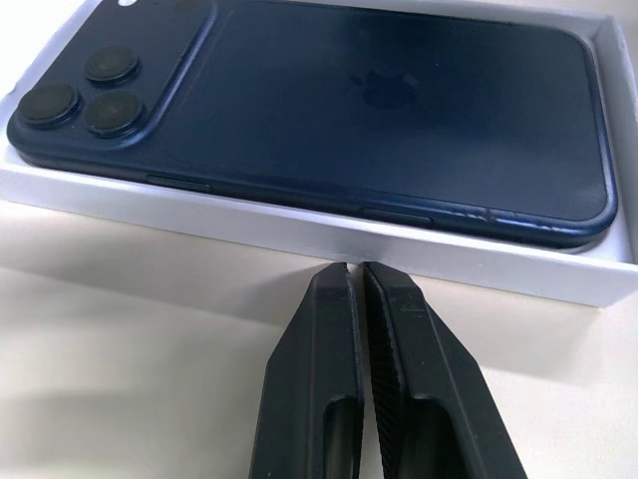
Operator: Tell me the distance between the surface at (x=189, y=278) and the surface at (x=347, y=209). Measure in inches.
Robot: approx. 1.9 inches
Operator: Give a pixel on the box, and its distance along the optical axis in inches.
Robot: (x=298, y=232), 3.9 inches
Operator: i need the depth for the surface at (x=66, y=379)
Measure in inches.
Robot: approx. 3.8 inches
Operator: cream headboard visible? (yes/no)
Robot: no
